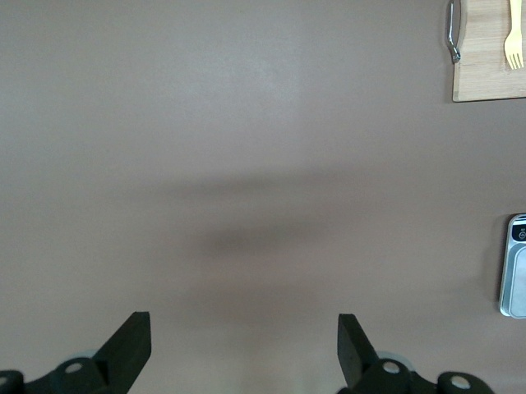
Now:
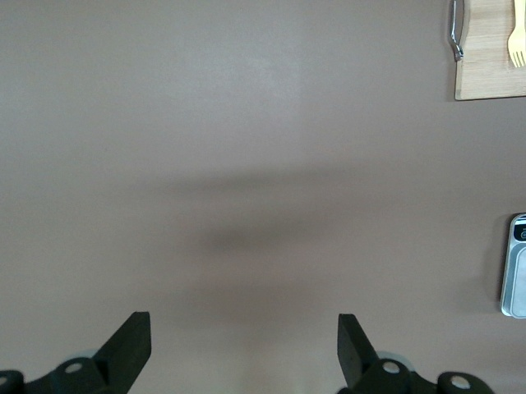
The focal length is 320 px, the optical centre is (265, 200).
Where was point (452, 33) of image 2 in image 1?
[449, 35]
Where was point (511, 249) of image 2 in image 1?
[509, 249]
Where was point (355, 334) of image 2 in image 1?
on the gripper
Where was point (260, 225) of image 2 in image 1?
[260, 225]
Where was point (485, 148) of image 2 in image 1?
[483, 149]
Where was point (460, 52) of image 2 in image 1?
[457, 54]
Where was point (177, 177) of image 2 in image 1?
[178, 178]
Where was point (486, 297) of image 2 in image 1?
[484, 297]
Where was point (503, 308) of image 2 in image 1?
[502, 308]
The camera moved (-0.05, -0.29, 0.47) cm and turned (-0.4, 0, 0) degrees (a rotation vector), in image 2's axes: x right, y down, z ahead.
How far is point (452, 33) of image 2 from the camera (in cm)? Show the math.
In image 1: (449, 35)
Lens distortion: small
Without the rotation = (449, 35) rotated by (0.4, 0, 0) degrees = (450, 32)
Shift in x = 450 - 452 = -2 px, too small to triangulate
Depth ≈ 48.6 cm
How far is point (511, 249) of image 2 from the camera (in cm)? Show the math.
In image 1: (509, 249)
Lens distortion: small
Without the rotation = (509, 249) rotated by (0.4, 0, 0) degrees = (509, 247)
Shift in x = 509 - 511 = -2 px, too small to triangulate
Depth ≈ 56.4 cm
